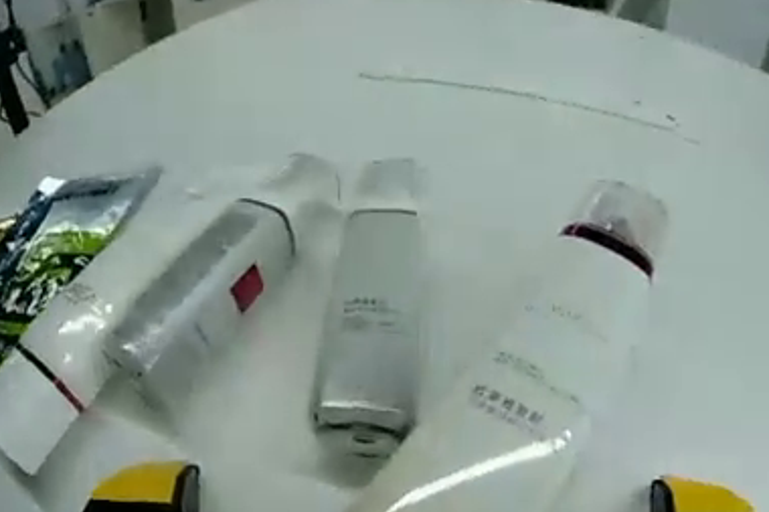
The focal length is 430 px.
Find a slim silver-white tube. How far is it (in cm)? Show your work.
Pixel: (369, 298)
Opposite edges: (326, 315), (420, 324)
Size in the image = √((420 − 326)² + (324 − 315)²) = 94 px
Physical size ≈ 2.9 cm
Distance = focal length × physical size / size in the image = 430 × 2.9 / 94 = 13.3 cm
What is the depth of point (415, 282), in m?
0.136
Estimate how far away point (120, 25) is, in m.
2.386
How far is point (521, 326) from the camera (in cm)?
11.4
